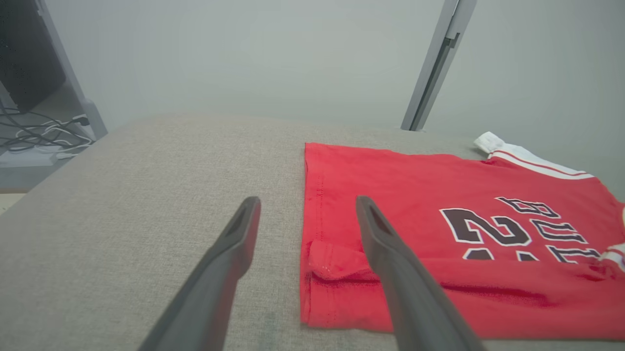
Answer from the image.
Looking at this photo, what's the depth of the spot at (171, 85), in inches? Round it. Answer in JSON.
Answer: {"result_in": 25}
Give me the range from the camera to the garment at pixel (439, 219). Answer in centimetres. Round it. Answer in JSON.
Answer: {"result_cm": 24}
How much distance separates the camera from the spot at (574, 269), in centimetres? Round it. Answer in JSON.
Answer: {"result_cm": 20}
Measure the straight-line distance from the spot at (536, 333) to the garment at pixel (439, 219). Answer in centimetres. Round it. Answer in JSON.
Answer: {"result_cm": 11}
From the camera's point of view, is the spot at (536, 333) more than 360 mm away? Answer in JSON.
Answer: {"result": false}
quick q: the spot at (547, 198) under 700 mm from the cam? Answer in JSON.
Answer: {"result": true}
